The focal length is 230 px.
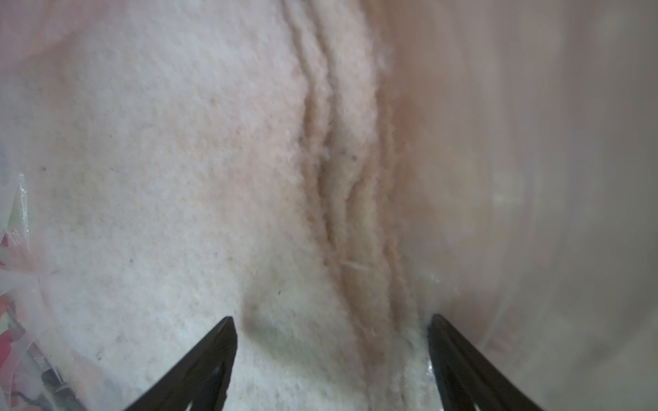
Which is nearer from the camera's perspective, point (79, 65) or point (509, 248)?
point (509, 248)

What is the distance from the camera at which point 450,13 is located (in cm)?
8.1

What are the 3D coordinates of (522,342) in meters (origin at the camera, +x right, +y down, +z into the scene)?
(0.072, 0.048, 0.088)

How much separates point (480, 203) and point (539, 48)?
0.050 metres

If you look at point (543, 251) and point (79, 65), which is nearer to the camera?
point (543, 251)

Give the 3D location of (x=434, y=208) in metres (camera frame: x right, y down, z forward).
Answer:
(0.042, 0.001, 0.093)

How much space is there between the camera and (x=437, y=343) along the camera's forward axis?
3.66 inches

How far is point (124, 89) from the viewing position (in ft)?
0.353

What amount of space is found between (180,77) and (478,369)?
14.3 cm

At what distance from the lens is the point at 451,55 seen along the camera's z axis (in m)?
0.083

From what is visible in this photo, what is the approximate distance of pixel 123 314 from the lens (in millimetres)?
136

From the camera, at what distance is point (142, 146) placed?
10.9cm

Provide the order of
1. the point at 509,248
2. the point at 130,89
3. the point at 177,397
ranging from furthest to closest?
the point at 130,89
the point at 509,248
the point at 177,397

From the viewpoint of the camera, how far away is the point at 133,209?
11.9 centimetres

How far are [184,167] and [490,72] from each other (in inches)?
4.90

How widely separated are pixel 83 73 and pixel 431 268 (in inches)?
7.39

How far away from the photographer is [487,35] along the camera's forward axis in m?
0.079

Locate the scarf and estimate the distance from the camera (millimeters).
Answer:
[211,160], 96 millimeters
